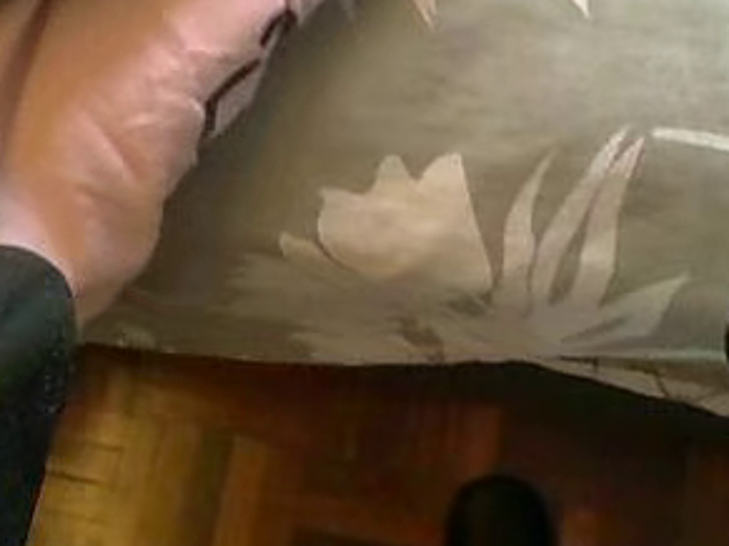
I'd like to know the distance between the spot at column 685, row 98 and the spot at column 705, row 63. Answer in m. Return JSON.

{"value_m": 0.011}

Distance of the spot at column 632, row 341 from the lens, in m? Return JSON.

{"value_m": 0.327}

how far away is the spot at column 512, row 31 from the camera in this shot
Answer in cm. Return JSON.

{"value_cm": 29.0}

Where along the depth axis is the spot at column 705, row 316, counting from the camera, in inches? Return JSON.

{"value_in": 12.2}

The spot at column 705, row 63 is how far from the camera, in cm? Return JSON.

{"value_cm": 28.7}

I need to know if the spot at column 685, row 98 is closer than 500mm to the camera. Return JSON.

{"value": true}

